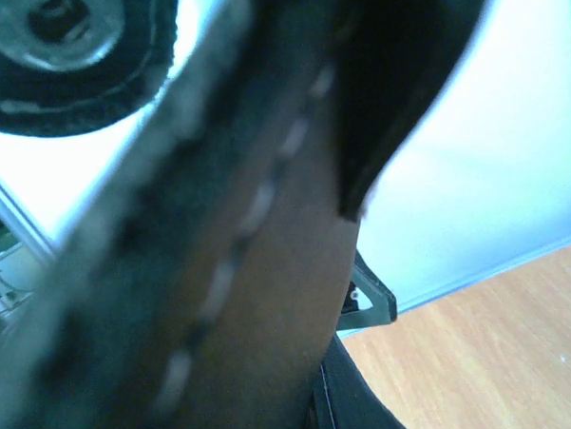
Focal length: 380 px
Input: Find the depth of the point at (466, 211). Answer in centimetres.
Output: 73.1
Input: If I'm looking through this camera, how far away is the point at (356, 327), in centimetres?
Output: 23.0
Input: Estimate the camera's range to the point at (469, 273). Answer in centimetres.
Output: 77.9
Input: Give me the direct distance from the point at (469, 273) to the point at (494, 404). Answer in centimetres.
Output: 31.2
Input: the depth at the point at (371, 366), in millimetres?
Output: 661
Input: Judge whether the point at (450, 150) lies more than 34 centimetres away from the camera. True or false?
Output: True.
